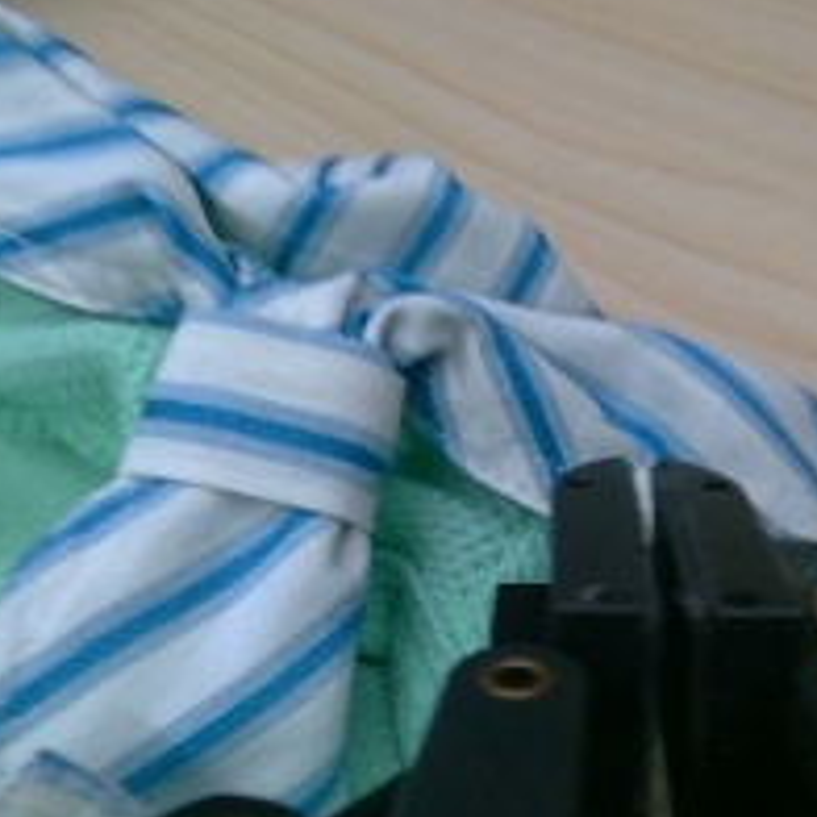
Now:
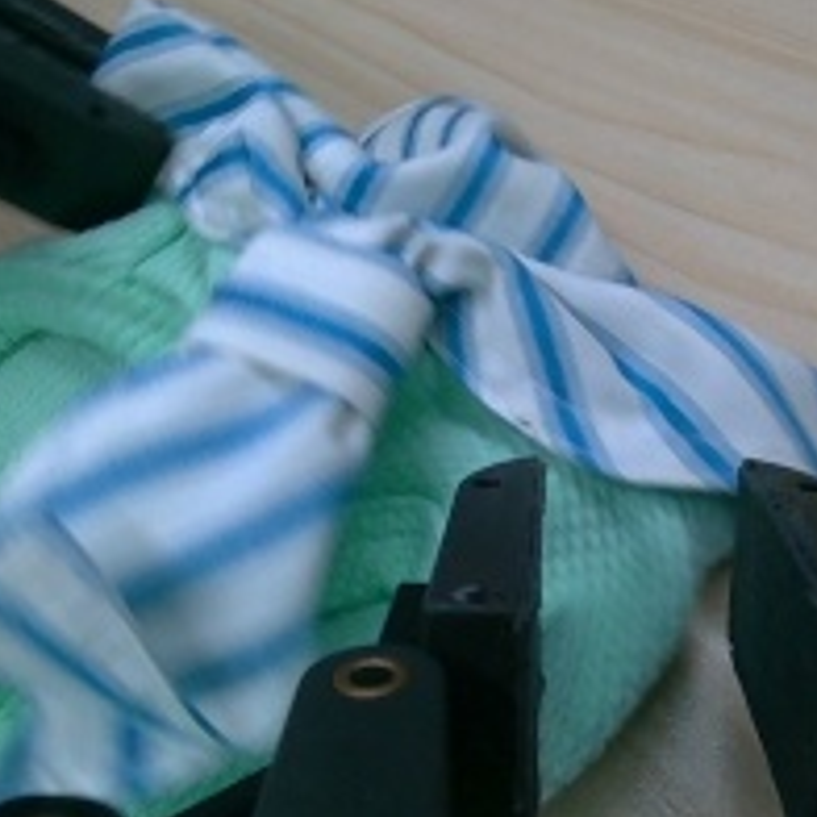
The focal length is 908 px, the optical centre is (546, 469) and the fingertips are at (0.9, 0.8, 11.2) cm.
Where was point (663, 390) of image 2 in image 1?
[654, 432]
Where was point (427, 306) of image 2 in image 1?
[399, 383]
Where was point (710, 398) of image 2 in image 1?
[705, 438]
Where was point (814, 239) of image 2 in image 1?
[811, 275]
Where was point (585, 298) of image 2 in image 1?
[561, 342]
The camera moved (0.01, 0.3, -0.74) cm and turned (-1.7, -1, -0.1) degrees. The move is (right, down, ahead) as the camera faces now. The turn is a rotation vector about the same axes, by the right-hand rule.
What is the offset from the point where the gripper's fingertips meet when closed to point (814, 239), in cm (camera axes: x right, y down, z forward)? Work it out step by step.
Match in image 1: (811, 275)
Lens distortion: small, but there's too little parallax to triangulate reliably
Depth ≈ 16.4 cm
Right of the camera = (x - centre x) * depth / focal length = (814 - 546) * 16.4 / 908 = 4.8 cm
Down from the camera = (y - centre y) * depth / focal length = (239 - 469) * 16.4 / 908 = -4.2 cm
From the fingertips = (right, down, depth) - fingertips = (4.8, -4.2, 16.4) - (0.9, 0.8, 11.2) = (3.9, -5.0, 5.2) cm
Between the fingers? no
